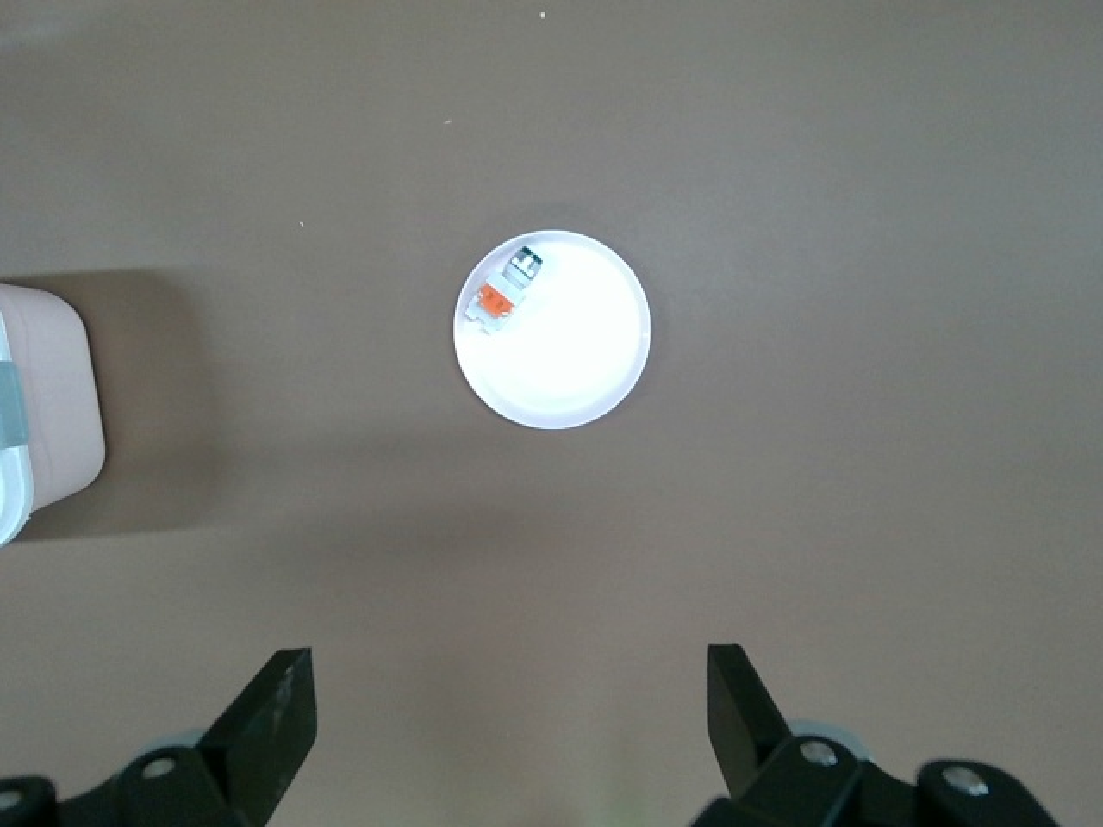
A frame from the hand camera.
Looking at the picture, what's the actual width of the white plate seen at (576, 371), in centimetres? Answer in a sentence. The white plate seen at (576, 371) is approximately 18.6 centimetres in width.
